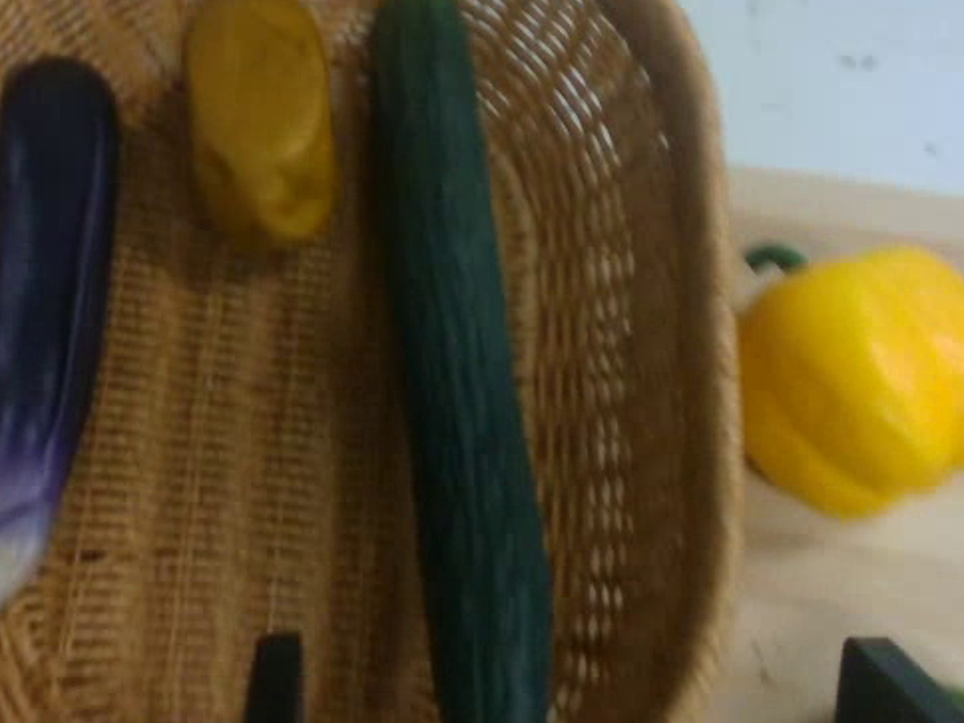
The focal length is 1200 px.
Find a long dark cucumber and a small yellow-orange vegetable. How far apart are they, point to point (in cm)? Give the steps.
Long dark cucumber: pixel (465, 413), depth ≈ 34.8 cm
Small yellow-orange vegetable: pixel (259, 116), depth ≈ 37.8 cm
Difference in the image plane ≈ 11.2 cm
Depth difference = 37.8 - 34.8 = 3.0 cm
Total distance = sqrt(difference in the image plane^2 + depth difference^2) = sqrt(11.2^2 + 3.0^2) = 11.6 cm
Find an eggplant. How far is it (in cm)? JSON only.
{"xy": [36, 315], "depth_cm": 37.2}
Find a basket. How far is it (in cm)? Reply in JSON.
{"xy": [224, 514], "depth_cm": 38.8}
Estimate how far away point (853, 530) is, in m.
0.400
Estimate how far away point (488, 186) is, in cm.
39.2
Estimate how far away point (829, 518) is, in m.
0.401
